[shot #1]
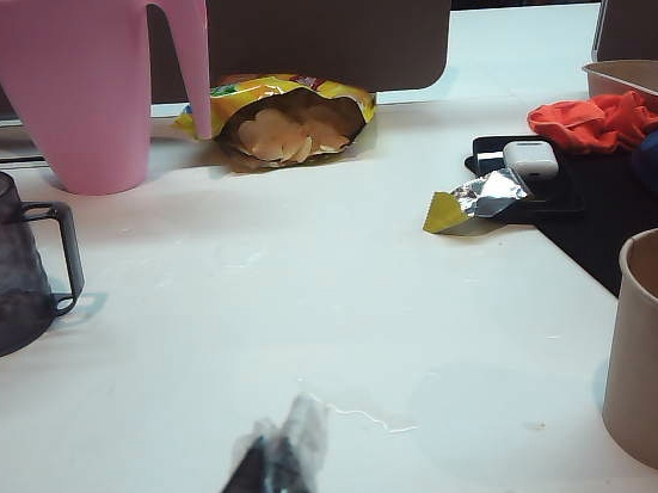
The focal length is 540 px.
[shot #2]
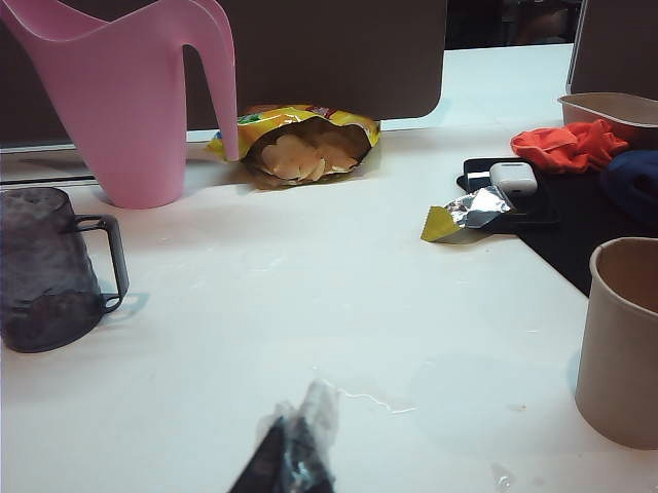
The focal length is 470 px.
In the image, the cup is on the right.
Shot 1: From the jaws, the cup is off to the right as seen in the photo.
